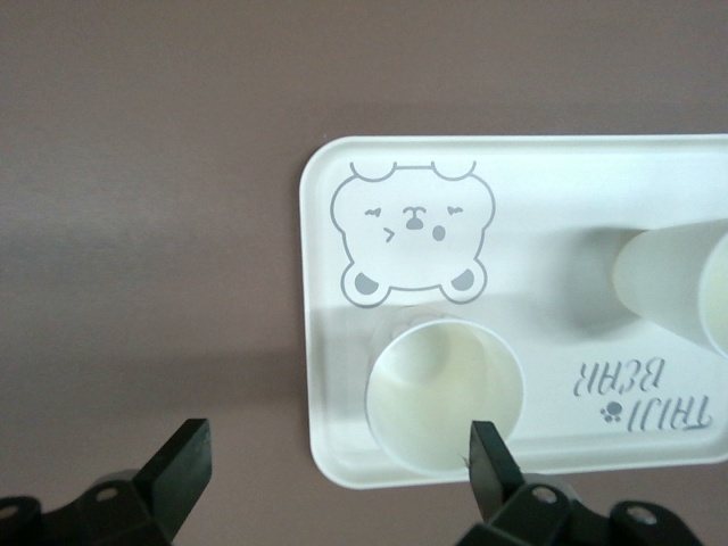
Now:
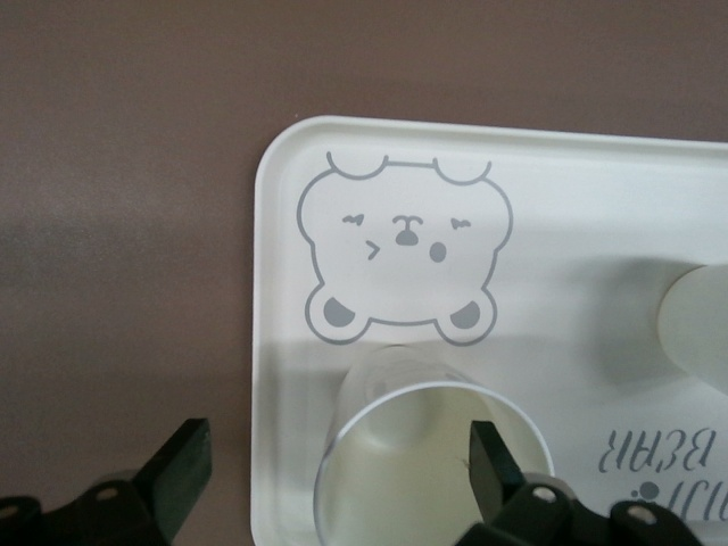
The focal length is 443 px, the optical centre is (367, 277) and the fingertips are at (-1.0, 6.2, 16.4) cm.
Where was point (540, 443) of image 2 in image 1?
[524, 375]
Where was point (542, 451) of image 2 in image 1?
[525, 381]
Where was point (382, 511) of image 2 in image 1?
[408, 424]
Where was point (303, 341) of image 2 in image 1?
[340, 307]
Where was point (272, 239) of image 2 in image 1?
[313, 231]
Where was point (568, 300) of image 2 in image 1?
[542, 264]
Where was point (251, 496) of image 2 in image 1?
[310, 427]
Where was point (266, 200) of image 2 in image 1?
[308, 203]
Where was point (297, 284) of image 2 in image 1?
[334, 264]
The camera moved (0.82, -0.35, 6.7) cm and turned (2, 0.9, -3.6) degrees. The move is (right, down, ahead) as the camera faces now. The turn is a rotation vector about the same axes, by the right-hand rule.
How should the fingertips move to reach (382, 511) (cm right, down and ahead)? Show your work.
In image 1: (408, 424)
Lens distortion: small
With the camera's turn undone = (408, 424) rotated by (-2, -0.9, 3.6) degrees = (392, 443)
Parallax in y = 443 - 511 = -68 px
Pixels from centre = 443 - 277 = 166 px
Depth = (focal length * move down - pixels from centre * move ahead) / parallax = (443 * (-0.35) - 166 * 6.7) / (-68) = (-155.05 - 1112.2) / (-68) = -1267.25 / (-68) = 18.6 cm
Right of the camera = (x - centre x) * depth / focal length = (382 - 367) * 18.6 / 443 = 0.6 cm
Down from the camera = (y - centre y) * depth / focal length = (511 - 277) * 18.6 / 443 = 9.8 cm
From the fingertips = (right, down, depth) - fingertips = (0.6, 9.8, 18.6) - (-1.0, 6.2, 16.4) = (1.6, 3.6, 2.2) cm
Between the fingers? no
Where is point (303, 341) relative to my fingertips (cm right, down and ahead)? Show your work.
In image 1: (340, 307)
Lens distortion: small
With the camera's turn undone = (340, 307) rotated by (-2, -0.9, 3.6) degrees = (331, 321)
Parallax in x = 331 - 303 = 28 px
Pixels from centre = 331 - 367 = -36 px
Depth = (focal length * move right - pixels from centre * move ahead) / parallax = (443 * 0.82 - (-36) * 6.7) / 28 = (363.26 - (-241.2)) / 28 = 604.46 / 28 = 21.6 cm
Right of the camera = (x - centre x) * depth / focal length = (303 - 367) * 21.6 / 443 = -3.1 cm
Down from the camera = (y - centre y) * depth / focal length = (341 - 277) * 21.6 / 443 = 3.1 cm
From the fingertips = (right, down, depth) - fingertips = (-3.1, 3.1, 21.6) - (-1.0, 6.2, 16.4) = (-2.1, -3.1, 5.2) cm
Between the fingers? no
